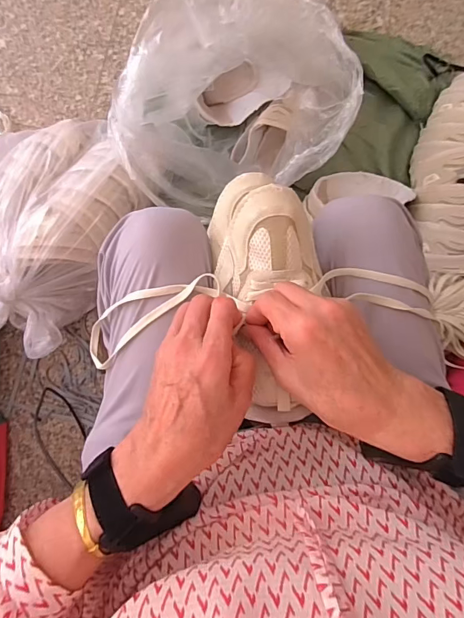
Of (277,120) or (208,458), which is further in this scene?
(277,120)

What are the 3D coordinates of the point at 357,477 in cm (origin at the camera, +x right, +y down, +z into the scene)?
(10.0, 13.4, 36.0)

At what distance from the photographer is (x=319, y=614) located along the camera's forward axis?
246 millimetres

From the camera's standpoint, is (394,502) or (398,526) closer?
(398,526)

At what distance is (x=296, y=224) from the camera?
0.364 meters

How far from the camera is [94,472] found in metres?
0.299

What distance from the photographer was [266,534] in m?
0.326

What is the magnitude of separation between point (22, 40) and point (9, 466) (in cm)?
90.8

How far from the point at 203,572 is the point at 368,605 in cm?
9.4

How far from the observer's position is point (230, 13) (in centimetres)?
51.2

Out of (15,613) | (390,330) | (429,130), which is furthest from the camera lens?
(429,130)

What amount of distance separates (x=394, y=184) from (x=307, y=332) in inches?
25.74

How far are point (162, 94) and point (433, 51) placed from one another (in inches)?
25.82

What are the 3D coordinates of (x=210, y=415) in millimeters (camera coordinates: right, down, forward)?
(-17, 74, 298)

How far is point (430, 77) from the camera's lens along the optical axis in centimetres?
80.9

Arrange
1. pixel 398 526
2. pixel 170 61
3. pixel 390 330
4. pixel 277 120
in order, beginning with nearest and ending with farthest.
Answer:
pixel 398 526 → pixel 390 330 → pixel 170 61 → pixel 277 120

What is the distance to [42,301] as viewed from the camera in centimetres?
67.9

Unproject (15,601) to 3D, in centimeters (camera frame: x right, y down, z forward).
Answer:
(-13.5, 17.8, 26.4)

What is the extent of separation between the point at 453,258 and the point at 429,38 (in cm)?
51.7

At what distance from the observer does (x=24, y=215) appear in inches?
23.90

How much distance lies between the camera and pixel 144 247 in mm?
384

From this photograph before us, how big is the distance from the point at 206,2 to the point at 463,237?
1.866 ft

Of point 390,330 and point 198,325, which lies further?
point 390,330
